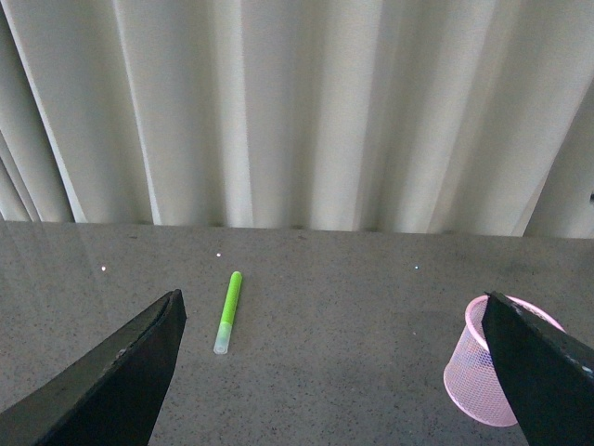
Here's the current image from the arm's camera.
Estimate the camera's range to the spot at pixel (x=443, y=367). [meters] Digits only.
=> 0.423
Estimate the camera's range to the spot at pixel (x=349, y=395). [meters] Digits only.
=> 0.386
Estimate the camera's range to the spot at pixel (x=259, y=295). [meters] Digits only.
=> 0.505
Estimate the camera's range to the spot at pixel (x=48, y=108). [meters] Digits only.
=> 0.514
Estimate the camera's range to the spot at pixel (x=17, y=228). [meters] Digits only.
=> 0.615
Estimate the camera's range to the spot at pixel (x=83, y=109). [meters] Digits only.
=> 0.543
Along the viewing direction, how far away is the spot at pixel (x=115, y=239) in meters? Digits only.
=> 0.602
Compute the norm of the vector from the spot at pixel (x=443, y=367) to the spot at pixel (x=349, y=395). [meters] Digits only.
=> 0.120
